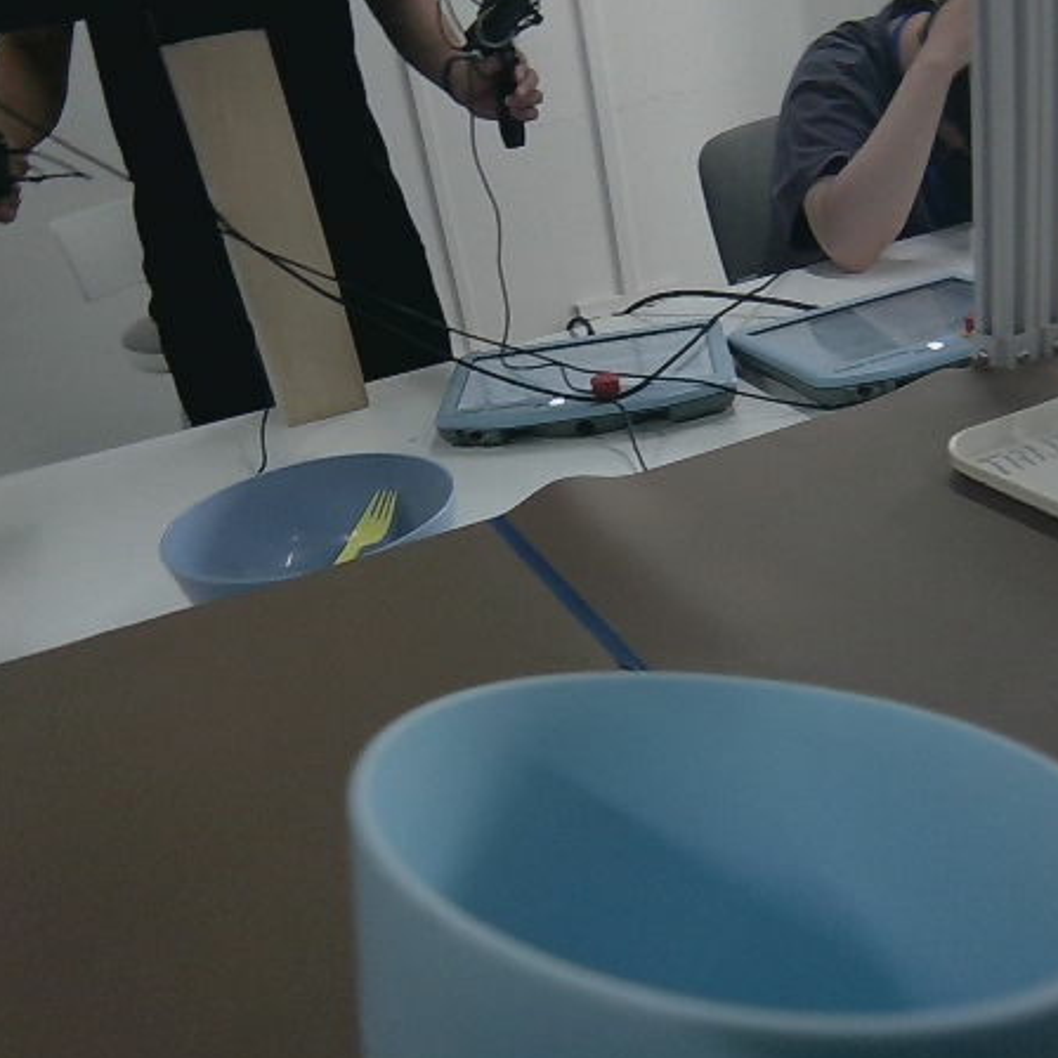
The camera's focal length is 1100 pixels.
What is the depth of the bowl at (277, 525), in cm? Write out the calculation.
Real size ≈ 19.3 cm
Edges: (165, 561), (449, 473)
Apparent size = sqrt((449 - 165)^2 + (561 - 473)^2) = 297 px
Distance = focal length * real size / apparent size = 1100 * 19.3 / 297 = 71.5 cm
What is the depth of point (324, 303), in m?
1.15
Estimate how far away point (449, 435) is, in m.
1.06
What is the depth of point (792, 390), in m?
1.07
